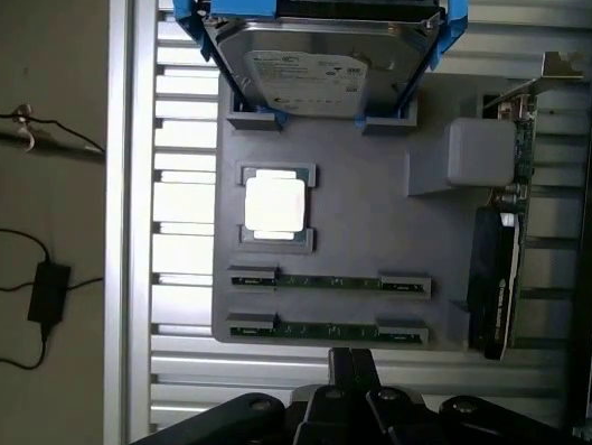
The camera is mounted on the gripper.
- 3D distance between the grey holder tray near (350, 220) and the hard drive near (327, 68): 13.0 cm
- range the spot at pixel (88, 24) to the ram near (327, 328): 119.0 cm
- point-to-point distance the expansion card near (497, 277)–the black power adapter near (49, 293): 127.0 cm
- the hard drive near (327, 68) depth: 22.3 cm
